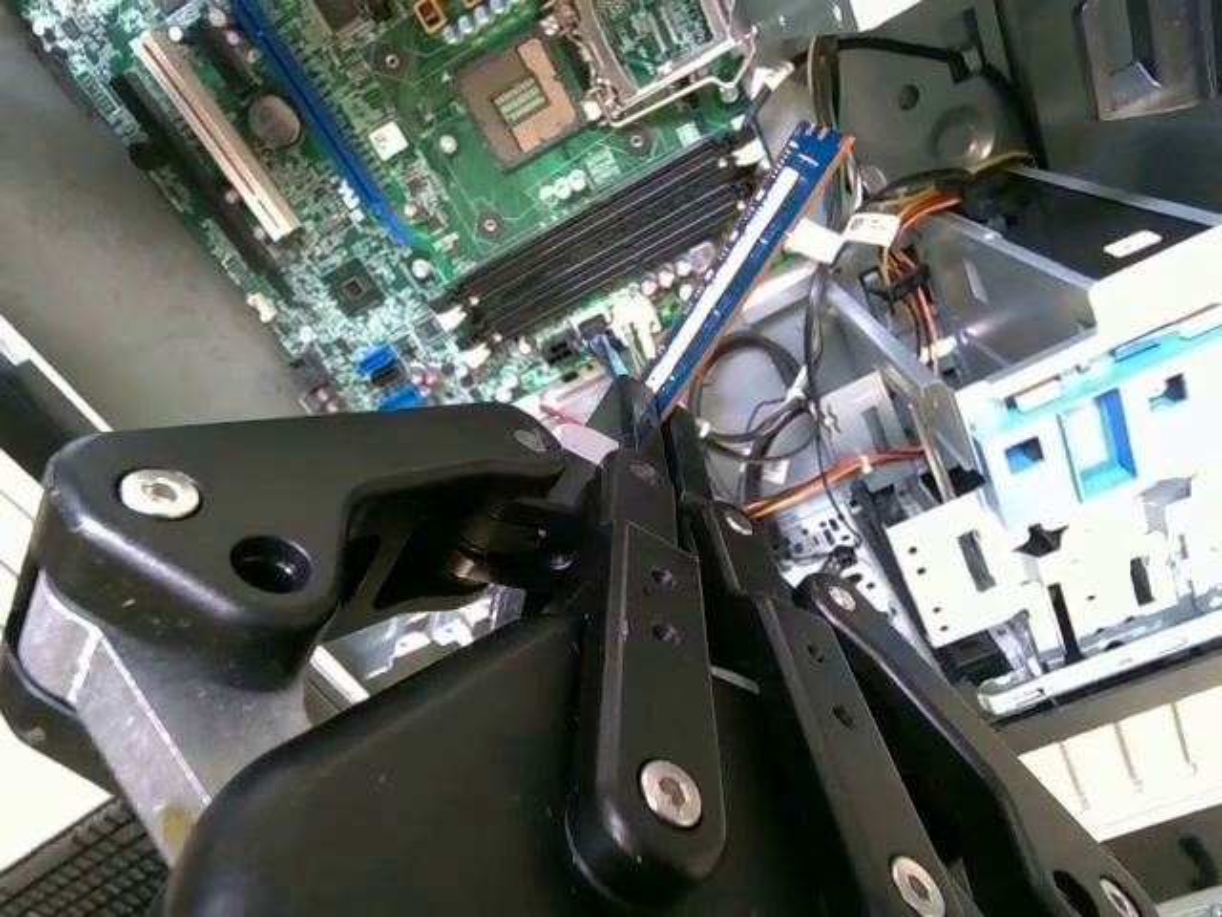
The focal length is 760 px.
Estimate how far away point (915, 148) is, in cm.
33.9
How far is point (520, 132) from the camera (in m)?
0.322
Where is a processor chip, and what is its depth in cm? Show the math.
Pixel: (516, 94)
Opposite edges: (478, 123), (560, 78)
Span in pixels = √((560 − 478)² + (123 − 78)²) = 94 px
True span ≈ 3.9 cm
Distance from the camera = focal length × true span ÷ span in pixels = 760 × 3.9 ÷ 94 = 31.5 cm
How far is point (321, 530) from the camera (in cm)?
7.6
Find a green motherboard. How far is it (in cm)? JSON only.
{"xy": [455, 100], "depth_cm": 31.8}
